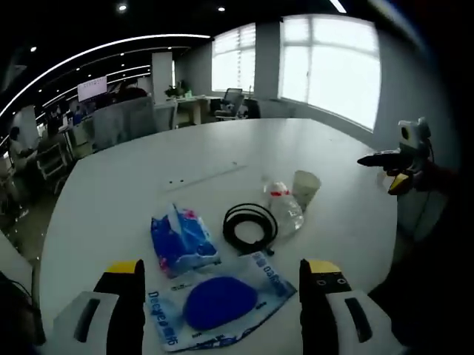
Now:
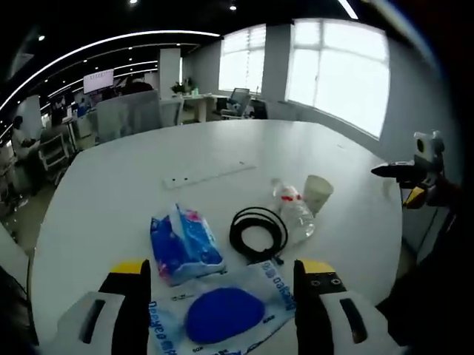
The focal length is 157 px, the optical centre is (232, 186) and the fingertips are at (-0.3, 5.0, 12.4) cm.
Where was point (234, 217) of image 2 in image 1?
[226, 214]
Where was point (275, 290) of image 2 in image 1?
[266, 278]
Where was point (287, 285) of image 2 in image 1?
[277, 274]
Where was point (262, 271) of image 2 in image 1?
[253, 261]
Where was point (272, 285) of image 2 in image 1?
[262, 273]
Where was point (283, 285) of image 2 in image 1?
[273, 273]
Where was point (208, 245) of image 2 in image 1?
[204, 239]
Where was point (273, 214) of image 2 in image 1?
[263, 209]
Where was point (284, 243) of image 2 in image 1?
[274, 235]
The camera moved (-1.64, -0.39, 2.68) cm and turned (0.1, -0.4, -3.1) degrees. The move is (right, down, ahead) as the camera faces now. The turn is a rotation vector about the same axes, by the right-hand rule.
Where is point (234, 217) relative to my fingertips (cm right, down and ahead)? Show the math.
In image 1: (226, 214)
Lens distortion: small
Corrected for the turn = (226, 214) rotated by (-0.1, 0.4, 3.1) degrees = (226, 214)
Shift in x = 226 - 234 = -8 px, too small to triangulate
Depth: about 30.8 cm
Right of the camera = (x - centre x) * depth / focal length = (234 - 232) * 30.8 / 157 = 0.4 cm
Down from the camera = (y - centre y) * depth / focal length = (217 - 186) * 30.8 / 157 = 6.1 cm
From the fingertips = (right, down, depth) - fingertips = (0.4, 6.1, 30.8) - (-0.3, 5.0, 12.4) = (0.7, 1.1, 18.4) cm
If I closed now, would that point be between the fingertips? no
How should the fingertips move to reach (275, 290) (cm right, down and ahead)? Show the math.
In image 1: (266, 278)
Lens distortion: too large to triangulate
Depth: about 19.3 cm
Right of the camera: about 6.6 cm
Down from the camera: about 15.7 cm
From the fingertips = (right, down, depth) - fingertips = (6.6, 15.7, 19.3) - (-0.3, 5.0, 12.4) = (6.9, 10.7, 6.9) cm
If I closed now, would that point be between the fingertips? no
